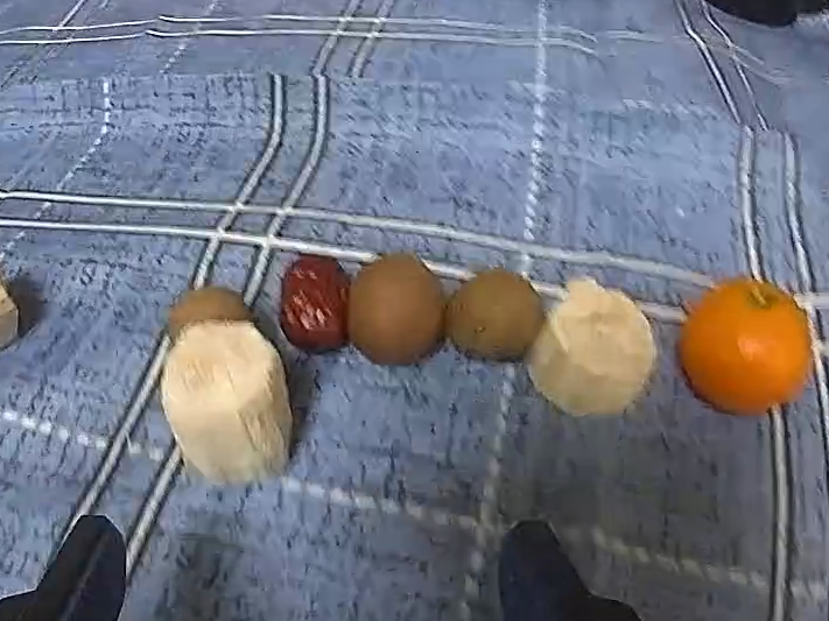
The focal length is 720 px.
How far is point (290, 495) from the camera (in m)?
0.154
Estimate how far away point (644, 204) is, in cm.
19.8
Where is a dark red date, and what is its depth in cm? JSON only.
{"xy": [315, 291], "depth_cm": 17.3}
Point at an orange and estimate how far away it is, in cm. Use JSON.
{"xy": [749, 333], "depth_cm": 13.7}
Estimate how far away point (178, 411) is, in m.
0.145
